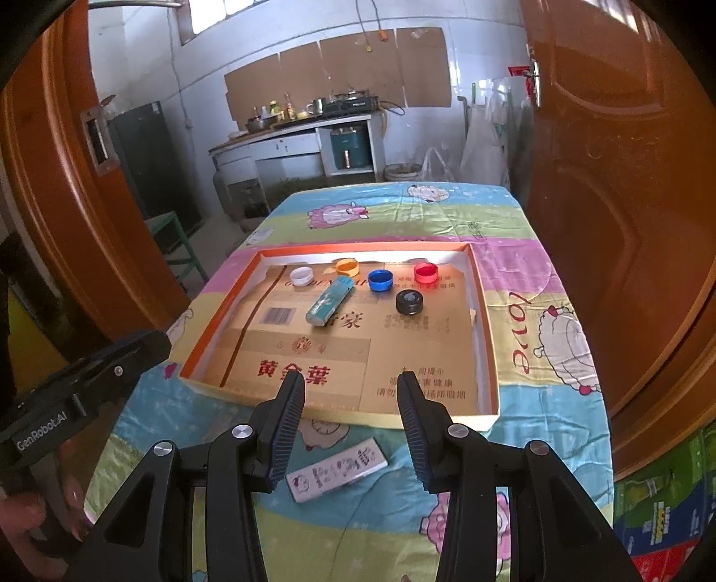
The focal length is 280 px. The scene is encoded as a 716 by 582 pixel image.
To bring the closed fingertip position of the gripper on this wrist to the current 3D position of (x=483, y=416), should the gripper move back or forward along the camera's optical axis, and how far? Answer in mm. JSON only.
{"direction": "forward", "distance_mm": 41}

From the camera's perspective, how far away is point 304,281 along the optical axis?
354 millimetres

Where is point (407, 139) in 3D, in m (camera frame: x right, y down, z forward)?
(0.399, -1.219, 1.728)

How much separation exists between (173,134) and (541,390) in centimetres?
324.1

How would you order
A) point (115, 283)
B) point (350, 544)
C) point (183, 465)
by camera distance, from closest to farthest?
point (183, 465) → point (350, 544) → point (115, 283)

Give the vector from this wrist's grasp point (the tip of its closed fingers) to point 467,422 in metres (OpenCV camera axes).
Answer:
(0.083, 0.048, 0.049)

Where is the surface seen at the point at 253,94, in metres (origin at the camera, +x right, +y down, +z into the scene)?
(-0.824, -1.755, 1.676)

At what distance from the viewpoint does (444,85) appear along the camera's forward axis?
1403 mm

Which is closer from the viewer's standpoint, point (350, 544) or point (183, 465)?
point (183, 465)

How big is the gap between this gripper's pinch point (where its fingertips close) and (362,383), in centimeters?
11.9

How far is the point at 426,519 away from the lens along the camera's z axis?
150 millimetres

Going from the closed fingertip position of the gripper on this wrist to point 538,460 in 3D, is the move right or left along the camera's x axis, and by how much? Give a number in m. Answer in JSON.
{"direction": "right", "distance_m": 0.053}

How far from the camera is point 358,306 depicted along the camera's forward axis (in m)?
0.307

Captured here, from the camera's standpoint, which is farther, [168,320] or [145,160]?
[145,160]

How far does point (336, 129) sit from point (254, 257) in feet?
5.018

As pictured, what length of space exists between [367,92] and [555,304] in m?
1.693

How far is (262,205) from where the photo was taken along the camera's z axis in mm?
1966

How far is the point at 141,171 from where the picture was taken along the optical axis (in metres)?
1.686

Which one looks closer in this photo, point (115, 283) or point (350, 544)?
point (350, 544)

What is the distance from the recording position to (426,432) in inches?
3.06

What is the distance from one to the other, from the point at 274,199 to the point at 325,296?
189.9 cm

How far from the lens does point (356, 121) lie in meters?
1.400

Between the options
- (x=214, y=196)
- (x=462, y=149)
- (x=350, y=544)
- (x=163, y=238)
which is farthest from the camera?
(x=214, y=196)

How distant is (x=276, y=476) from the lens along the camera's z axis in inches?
2.71

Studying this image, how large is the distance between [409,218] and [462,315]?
24.4cm

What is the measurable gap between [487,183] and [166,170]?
267.6 cm

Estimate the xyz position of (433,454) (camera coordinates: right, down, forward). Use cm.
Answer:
(2.3, 4.3, 7.0)
